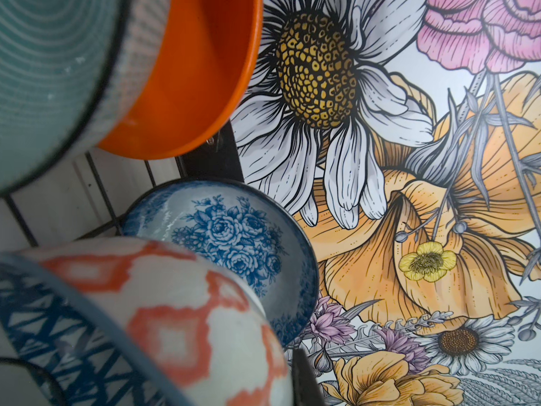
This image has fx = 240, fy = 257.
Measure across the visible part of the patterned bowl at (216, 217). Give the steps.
Physical size: about 10.3 cm
Edge pixels: (156, 187), (316, 299)
Apparent size = sqrt((316 - 156)^2 + (299 - 187)^2) = 195 px
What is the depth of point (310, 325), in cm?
39.6
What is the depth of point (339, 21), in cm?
22.6
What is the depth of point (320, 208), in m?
0.308
